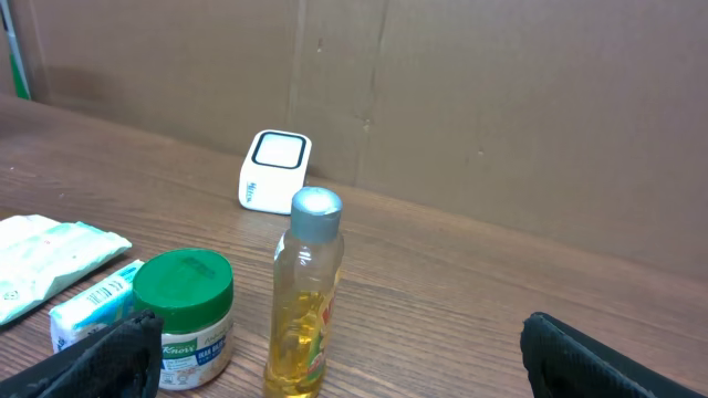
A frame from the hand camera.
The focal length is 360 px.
Q1. The arm sets a ruler down so it separates the jar from the bottle at pixel <311, 244>. Which side of the ruler is the bottle at pixel <311, 244> on in the image, right or left?
A1. Right.

Q2. To shift a zoomed-in viewing window from the jar over to the bottle at pixel <311, 244>, would the window move left or right?
A2. Right.

